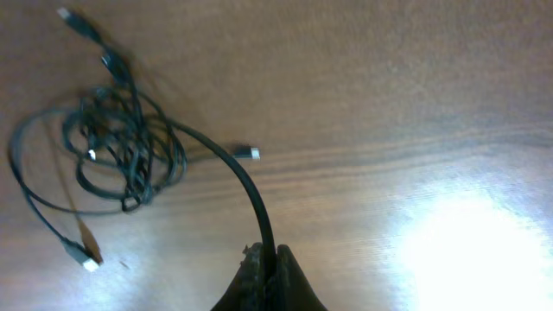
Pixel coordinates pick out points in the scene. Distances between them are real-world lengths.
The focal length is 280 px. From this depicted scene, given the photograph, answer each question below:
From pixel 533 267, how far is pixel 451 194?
0.349 feet

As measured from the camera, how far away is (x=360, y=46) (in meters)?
0.240

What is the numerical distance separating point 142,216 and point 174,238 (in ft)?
0.140

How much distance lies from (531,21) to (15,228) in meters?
0.551

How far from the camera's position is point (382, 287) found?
28.5cm

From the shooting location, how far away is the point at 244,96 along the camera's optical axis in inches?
10.27

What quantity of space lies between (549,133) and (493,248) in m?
0.113

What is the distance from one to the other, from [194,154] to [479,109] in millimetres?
262

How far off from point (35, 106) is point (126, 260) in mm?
190

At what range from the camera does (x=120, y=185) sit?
11.64 inches

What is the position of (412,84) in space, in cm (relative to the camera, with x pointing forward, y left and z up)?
(24.2, -12.0, 6.1)

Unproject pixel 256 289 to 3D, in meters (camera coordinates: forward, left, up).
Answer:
(0.063, 0.004, -0.030)

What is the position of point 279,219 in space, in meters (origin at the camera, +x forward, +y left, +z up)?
(0.282, -0.005, -0.065)

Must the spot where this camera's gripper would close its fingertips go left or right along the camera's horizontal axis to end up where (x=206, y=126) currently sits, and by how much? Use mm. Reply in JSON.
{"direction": "left", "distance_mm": 66}

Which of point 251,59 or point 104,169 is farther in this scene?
point 104,169

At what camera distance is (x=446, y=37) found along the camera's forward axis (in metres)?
0.231

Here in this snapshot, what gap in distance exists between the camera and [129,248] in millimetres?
311

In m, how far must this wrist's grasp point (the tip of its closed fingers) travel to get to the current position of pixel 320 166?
0.179

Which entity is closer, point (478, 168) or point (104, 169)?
point (478, 168)

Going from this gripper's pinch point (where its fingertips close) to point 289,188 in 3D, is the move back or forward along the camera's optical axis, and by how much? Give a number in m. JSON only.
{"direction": "forward", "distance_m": 0.180}

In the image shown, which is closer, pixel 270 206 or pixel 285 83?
pixel 285 83

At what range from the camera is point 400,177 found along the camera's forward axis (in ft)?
0.851

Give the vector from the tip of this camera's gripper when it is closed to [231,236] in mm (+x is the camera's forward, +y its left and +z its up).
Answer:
(198, 45, -50)

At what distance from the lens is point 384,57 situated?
0.240 meters

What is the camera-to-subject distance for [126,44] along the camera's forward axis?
264mm
